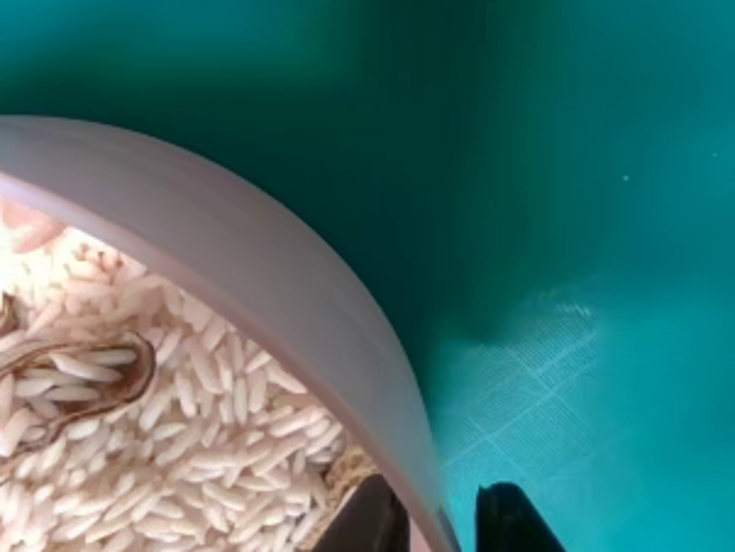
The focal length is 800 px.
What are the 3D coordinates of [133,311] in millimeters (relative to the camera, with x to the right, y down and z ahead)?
(-32, 5, 115)

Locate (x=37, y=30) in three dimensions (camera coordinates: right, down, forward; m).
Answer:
(-0.042, -0.031, 0.104)

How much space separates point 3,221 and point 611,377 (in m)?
0.09

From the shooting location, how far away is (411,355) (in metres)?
0.12

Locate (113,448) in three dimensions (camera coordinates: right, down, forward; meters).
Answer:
(-0.036, 0.024, 0.118)

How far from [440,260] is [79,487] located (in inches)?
2.41

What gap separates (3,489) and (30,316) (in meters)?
0.03

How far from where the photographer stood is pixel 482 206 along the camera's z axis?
105mm

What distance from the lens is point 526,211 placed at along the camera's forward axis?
4.12 inches

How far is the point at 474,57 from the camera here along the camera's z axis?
97mm

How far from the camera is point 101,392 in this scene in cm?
11.6

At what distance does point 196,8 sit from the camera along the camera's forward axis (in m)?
0.10

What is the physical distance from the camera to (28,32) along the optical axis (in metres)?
0.10

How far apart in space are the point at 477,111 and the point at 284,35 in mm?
26

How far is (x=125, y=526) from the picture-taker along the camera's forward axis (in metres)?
0.12

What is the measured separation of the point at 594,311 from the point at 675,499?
35 millimetres

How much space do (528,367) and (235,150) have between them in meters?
0.05

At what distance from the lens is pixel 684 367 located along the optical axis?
0.364 feet
